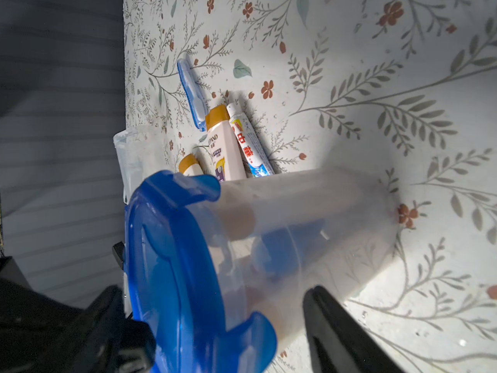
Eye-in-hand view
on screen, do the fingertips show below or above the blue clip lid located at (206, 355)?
above
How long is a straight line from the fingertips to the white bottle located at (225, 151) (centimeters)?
18.2 cm
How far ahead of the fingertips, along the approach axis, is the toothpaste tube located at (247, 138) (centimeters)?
17.0 cm
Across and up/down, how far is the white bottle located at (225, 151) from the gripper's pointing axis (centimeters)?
right by 0.6 cm; down by 3.1 cm
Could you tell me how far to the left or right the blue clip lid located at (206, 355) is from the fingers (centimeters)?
left by 0.3 cm
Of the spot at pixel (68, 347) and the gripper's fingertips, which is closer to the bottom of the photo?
the spot at pixel (68, 347)
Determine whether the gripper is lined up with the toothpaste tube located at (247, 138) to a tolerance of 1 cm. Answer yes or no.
no
